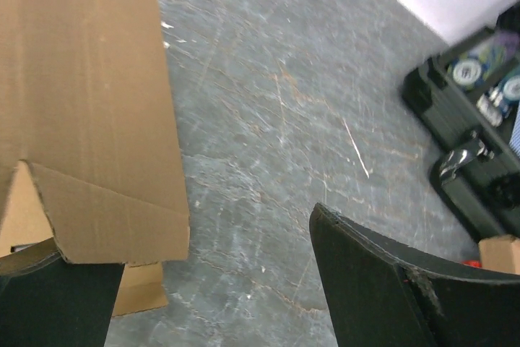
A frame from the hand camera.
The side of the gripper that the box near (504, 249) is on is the right.
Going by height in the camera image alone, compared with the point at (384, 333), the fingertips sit higher.
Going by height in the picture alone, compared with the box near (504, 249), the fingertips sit higher.
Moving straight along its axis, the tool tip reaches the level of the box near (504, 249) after 4 cm.
